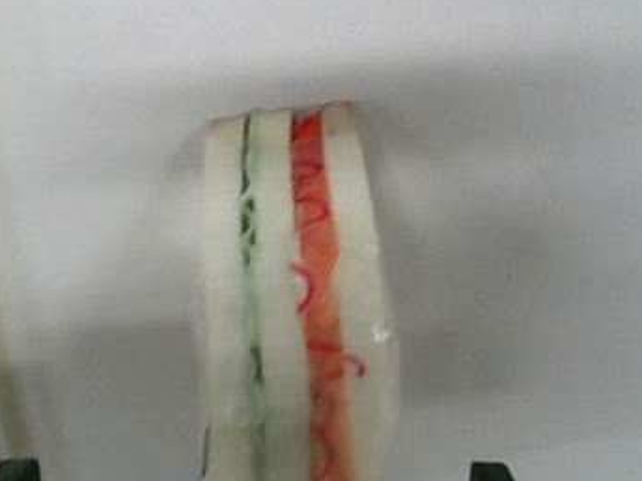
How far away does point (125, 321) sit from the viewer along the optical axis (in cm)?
25.6

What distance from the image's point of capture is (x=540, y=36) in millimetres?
231

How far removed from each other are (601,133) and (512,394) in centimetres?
10.2

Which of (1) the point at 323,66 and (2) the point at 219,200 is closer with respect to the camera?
(2) the point at 219,200

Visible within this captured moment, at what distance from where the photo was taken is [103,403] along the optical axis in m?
0.266

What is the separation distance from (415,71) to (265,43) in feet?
0.159

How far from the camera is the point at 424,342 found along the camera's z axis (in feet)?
0.872

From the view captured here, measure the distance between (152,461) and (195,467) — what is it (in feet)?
0.054

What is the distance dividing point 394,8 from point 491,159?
0.060 meters

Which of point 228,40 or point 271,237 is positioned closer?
point 271,237

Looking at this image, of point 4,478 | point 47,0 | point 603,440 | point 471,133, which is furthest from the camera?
point 603,440

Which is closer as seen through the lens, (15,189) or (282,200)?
(282,200)

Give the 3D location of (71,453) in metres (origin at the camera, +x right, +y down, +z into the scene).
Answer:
(-0.094, 0.081, 0.272)

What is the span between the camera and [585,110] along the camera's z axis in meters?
0.240

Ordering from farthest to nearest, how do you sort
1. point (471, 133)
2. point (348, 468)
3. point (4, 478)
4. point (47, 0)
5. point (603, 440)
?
1. point (603, 440)
2. point (471, 133)
3. point (47, 0)
4. point (348, 468)
5. point (4, 478)

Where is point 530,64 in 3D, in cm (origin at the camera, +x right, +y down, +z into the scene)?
(6.8, -5.7, 23.4)

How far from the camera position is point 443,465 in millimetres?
285

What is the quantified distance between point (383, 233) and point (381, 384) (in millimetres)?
82

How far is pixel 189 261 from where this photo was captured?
250mm

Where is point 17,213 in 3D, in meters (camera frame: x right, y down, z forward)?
(-0.101, -0.009, 0.240)

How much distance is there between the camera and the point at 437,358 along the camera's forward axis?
26.9 cm

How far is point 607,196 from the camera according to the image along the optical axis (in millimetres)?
251
